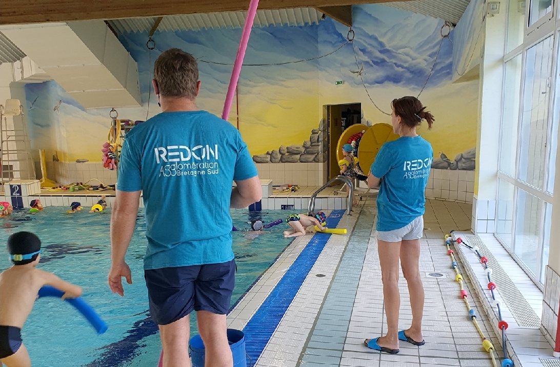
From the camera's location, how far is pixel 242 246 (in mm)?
6191

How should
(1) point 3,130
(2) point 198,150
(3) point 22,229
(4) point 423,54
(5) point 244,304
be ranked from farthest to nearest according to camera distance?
(1) point 3,130
(4) point 423,54
(3) point 22,229
(5) point 244,304
(2) point 198,150

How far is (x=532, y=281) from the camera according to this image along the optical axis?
3.62m

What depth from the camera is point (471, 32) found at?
20.6ft

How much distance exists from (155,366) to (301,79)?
8.63 m

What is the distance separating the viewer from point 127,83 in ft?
34.9

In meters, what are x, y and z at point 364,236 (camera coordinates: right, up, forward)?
(1.15, -0.73, 5.91)

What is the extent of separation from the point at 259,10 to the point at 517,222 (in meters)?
6.12

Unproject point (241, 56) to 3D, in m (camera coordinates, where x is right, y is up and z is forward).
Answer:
(-0.17, 0.56, 1.92)

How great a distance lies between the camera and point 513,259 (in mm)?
4246

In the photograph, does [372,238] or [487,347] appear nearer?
[487,347]

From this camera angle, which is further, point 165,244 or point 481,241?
point 481,241

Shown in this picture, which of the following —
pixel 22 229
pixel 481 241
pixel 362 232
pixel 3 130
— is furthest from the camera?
pixel 3 130

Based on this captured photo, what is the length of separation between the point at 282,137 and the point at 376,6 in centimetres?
367

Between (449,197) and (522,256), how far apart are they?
4530 millimetres

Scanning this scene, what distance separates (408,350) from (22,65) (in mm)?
11785

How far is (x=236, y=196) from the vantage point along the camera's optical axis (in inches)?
72.0

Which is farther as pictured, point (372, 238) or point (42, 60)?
point (42, 60)

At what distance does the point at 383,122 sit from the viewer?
953 cm

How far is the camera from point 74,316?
404 cm

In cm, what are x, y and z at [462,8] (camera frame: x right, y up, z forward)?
(303, 289, 714)

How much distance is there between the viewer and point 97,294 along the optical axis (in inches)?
180

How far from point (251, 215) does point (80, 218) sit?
10.9 feet
